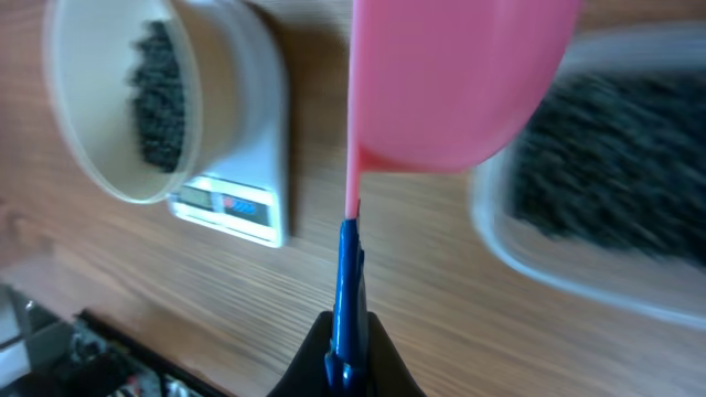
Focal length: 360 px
sideways move needed to align with the scale located at (232,200) (centimeters)?
Answer: 11.5 cm left.
sideways move needed to align with the pink scoop located at (457,58) (centimeters)?
Answer: 2.6 cm right.
sideways move needed to align with the bowl located at (94,29) (centimeters)?
Answer: 20.6 cm left.
